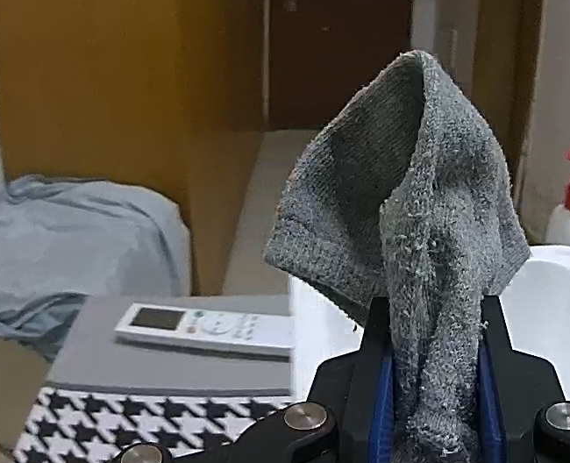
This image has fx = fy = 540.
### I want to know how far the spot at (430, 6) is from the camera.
It's 352.3 centimetres away.

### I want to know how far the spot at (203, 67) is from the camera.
It's 163.6 centimetres away.

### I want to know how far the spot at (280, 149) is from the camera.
It's 354.1 centimetres away.

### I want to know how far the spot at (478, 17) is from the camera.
It's 256.5 centimetres away.

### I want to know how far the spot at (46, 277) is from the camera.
It's 108.2 centimetres away.

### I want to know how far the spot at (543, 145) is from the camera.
It's 194.0 centimetres away.

